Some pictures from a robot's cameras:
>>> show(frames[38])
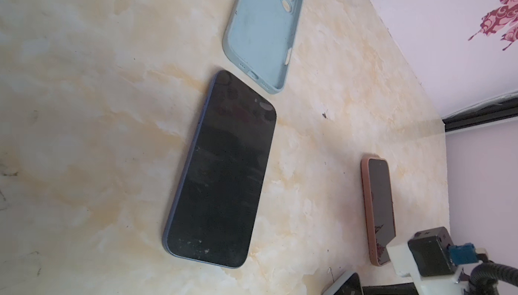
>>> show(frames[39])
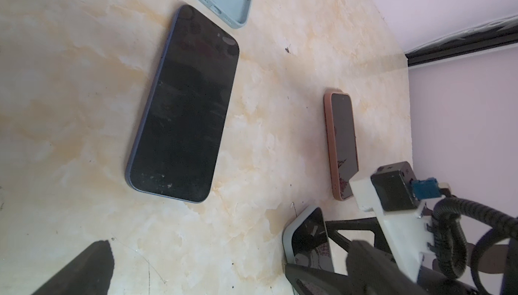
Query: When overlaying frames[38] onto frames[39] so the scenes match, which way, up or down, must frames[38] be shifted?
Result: Up
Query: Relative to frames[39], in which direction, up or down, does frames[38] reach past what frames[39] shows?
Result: Up
